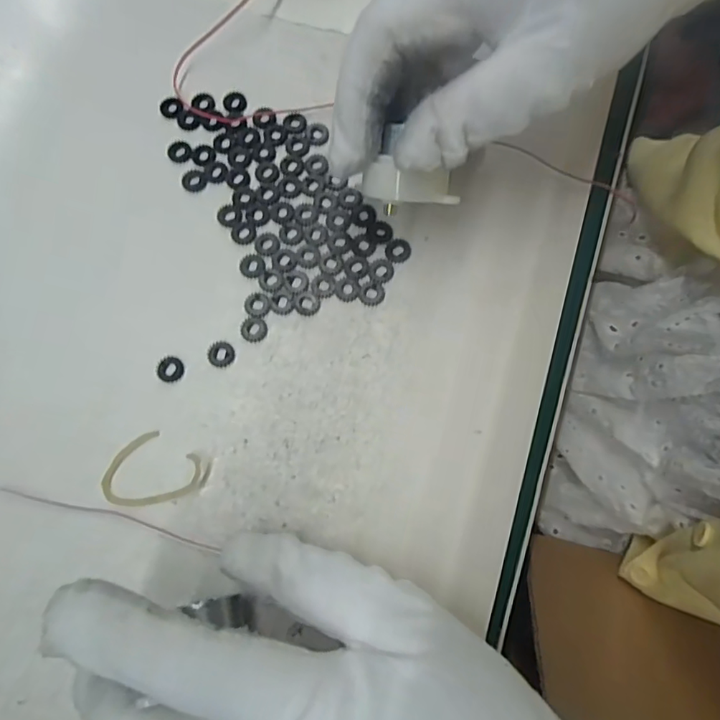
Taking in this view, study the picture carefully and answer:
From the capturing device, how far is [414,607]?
16.5 centimetres

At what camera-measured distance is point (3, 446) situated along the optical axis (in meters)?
0.205

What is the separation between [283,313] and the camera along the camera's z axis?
0.216 metres

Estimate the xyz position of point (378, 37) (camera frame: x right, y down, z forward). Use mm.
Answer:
(6, -101, 164)

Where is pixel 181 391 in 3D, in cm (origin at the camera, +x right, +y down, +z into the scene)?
(-7.1, 1.3, 20.9)

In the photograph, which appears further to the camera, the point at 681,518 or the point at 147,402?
the point at 681,518

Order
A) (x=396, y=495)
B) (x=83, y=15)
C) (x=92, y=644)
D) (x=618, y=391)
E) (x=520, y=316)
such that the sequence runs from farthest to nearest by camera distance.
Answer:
1. (x=618, y=391)
2. (x=83, y=15)
3. (x=520, y=316)
4. (x=396, y=495)
5. (x=92, y=644)

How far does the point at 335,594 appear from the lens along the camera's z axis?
167mm

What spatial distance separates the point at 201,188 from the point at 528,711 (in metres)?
0.228

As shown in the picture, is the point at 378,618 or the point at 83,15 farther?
the point at 83,15

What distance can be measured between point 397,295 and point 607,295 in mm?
174

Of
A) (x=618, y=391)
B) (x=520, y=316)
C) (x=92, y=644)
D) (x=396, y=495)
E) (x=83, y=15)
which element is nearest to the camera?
(x=92, y=644)

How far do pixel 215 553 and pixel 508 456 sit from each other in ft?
0.379

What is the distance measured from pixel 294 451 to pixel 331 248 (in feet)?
0.282

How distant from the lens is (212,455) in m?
0.203

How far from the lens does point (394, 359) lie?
0.686 ft

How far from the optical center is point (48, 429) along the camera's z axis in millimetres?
206

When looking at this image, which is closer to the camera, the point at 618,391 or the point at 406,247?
the point at 406,247

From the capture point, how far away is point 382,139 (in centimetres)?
18.7

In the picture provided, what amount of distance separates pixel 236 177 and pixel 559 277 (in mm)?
147

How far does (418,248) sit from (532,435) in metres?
0.089

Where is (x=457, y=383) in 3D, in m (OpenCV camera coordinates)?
(0.039, 0.009, 0.209)

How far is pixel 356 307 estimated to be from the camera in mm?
216
